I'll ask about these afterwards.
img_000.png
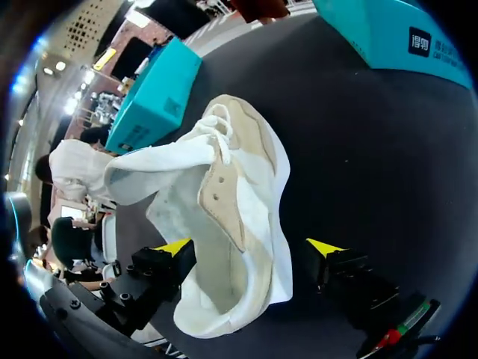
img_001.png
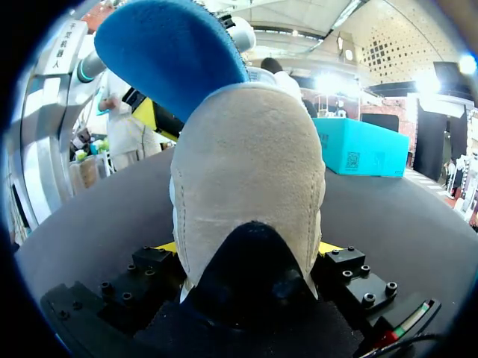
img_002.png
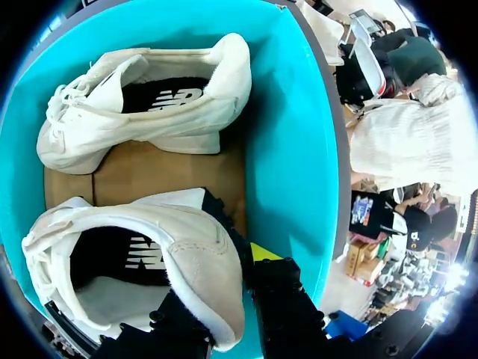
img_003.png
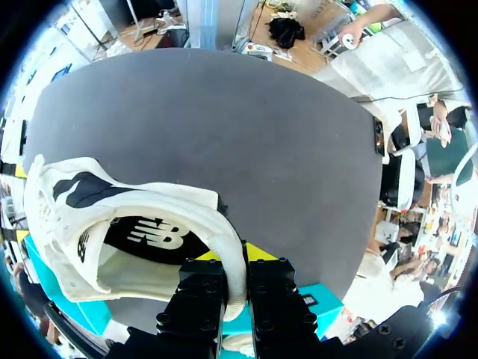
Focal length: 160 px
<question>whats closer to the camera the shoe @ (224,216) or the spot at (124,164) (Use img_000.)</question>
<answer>the spot at (124,164)</answer>
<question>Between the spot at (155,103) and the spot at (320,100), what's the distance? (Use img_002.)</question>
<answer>roughly 14.7 centimetres</answer>
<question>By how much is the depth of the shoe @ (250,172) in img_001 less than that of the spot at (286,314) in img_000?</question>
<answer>8.4 centimetres</answer>
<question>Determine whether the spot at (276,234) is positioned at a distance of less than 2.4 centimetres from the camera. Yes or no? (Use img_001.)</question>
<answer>no</answer>
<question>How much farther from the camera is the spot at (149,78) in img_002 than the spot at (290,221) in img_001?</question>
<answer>5.8 centimetres</answer>
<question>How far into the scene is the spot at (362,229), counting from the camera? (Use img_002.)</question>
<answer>roughly 82.9 centimetres</answer>
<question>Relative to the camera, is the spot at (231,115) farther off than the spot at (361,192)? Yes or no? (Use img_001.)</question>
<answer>no</answer>
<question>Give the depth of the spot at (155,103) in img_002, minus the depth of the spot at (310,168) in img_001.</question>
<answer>6.5 centimetres</answer>
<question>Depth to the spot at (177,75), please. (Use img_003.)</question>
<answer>roughly 30.4 centimetres</answer>
